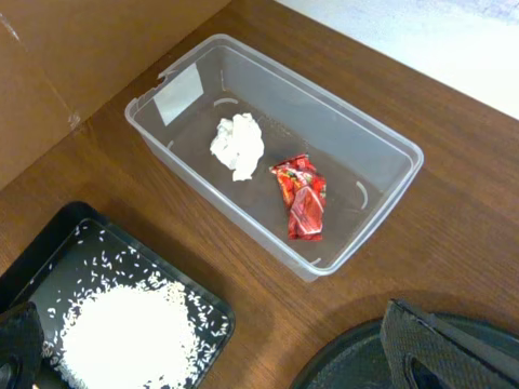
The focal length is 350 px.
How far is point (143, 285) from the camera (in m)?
0.43
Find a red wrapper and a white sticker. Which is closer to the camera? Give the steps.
Red wrapper: at (302, 183), depth: about 44.0 cm
White sticker: at (182, 92), depth: about 50.7 cm
Comparison: 44.0 < 50.7
Closer: red wrapper
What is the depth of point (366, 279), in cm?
41.5
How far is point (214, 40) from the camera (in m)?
0.49
